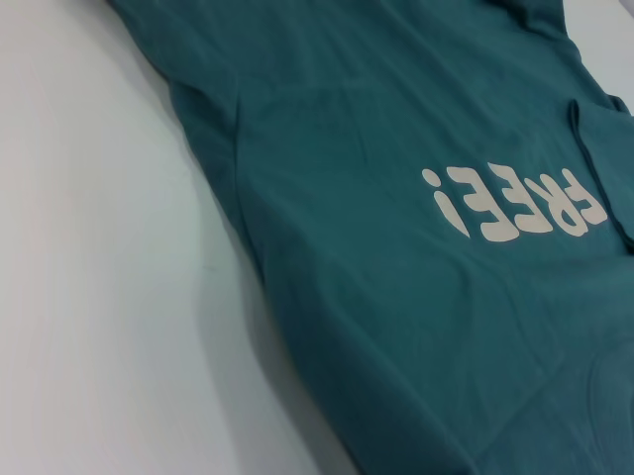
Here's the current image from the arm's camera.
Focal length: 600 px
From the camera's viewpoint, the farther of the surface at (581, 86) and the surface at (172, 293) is the surface at (581, 86).
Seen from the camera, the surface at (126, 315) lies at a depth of eight inches.
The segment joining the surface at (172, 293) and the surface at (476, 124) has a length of eleven inches.
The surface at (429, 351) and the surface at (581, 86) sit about sixteen inches from each other.
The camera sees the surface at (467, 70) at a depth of eighteen inches.
